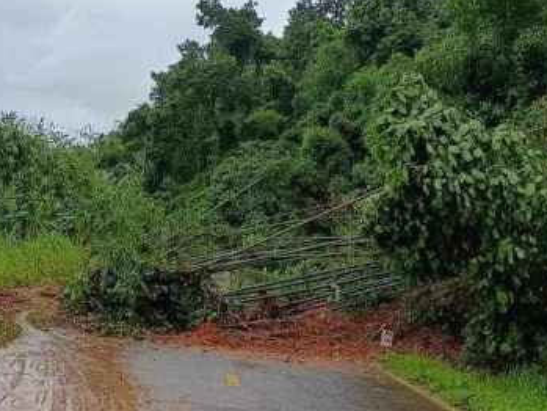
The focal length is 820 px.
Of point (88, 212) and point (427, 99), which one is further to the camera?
point (88, 212)

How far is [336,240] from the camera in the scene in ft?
46.3

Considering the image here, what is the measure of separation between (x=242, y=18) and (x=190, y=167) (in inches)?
358

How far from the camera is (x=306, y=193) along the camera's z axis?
24.8 metres

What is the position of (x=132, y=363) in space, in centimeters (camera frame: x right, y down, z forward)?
(-162, 181, 936)

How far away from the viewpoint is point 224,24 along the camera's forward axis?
38.3 m

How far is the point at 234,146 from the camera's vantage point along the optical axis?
33160mm

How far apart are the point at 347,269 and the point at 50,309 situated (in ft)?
16.4

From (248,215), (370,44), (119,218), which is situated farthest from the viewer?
(370,44)

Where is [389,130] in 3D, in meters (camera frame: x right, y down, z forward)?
(1.16, -0.75, 8.24)

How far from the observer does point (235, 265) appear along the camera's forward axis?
45.3 ft

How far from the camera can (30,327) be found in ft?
38.3

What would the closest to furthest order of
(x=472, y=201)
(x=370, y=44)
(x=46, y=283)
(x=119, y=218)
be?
(x=472, y=201) → (x=119, y=218) → (x=46, y=283) → (x=370, y=44)

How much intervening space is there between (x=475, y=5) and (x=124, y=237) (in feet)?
33.7

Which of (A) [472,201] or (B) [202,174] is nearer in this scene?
(A) [472,201]

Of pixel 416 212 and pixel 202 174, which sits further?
pixel 202 174

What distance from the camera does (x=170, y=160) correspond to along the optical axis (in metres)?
33.3

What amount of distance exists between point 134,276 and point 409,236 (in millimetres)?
4804

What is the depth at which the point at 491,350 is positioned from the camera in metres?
9.46

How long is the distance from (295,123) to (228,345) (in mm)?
21639

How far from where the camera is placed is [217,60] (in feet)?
105

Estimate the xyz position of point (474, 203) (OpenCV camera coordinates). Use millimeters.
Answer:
(2036, -23, 8365)

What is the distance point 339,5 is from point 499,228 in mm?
39279
